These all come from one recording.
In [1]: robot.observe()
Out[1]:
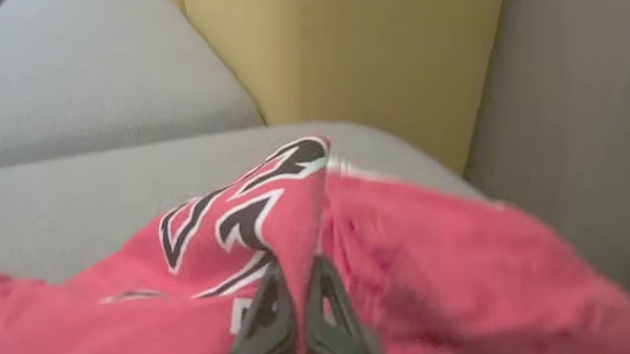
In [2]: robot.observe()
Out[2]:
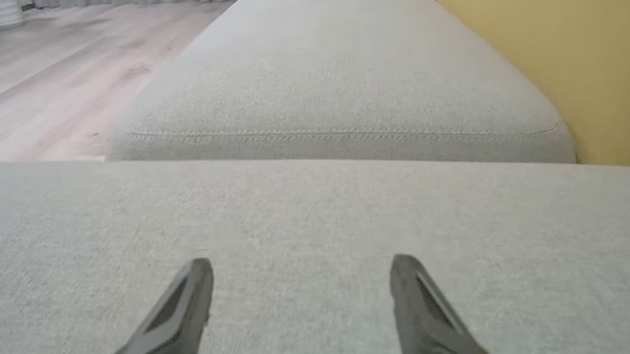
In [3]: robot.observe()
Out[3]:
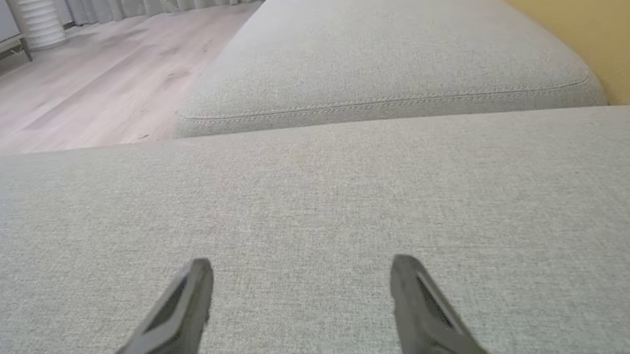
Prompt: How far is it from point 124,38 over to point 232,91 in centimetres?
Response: about 265.9 cm

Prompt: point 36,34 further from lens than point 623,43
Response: yes

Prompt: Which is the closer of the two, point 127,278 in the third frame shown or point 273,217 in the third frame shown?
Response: point 127,278 in the third frame shown

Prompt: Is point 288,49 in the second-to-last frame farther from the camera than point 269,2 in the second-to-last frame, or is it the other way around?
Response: point 269,2 in the second-to-last frame

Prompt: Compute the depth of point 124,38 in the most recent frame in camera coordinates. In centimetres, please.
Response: about 289.6 cm

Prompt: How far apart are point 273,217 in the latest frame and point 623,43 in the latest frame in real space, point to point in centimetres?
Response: about 51.9 cm

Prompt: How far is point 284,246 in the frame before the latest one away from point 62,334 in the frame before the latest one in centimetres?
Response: about 11.1 cm

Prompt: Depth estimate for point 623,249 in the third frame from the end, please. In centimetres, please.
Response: about 80.8 cm

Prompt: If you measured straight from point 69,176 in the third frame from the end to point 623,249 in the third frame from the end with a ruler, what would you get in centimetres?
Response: about 89.2 cm

